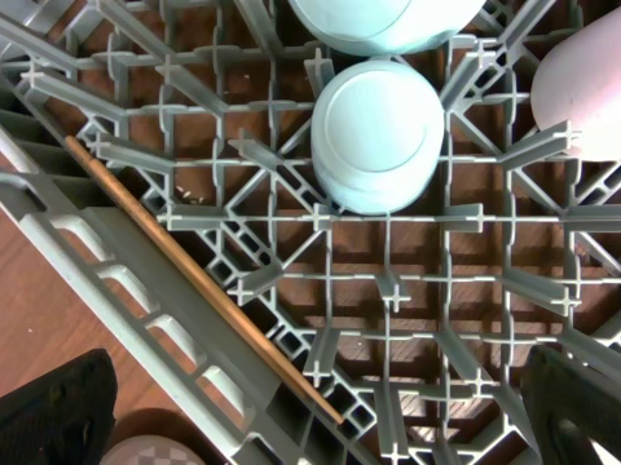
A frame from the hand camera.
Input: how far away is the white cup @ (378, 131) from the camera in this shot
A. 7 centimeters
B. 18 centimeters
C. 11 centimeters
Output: B
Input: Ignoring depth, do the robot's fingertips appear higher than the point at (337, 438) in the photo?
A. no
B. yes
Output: B
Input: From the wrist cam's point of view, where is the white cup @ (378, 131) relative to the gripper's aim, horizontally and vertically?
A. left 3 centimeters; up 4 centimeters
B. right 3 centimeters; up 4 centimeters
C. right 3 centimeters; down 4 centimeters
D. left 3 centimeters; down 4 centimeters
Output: B
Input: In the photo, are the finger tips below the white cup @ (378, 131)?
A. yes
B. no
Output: A
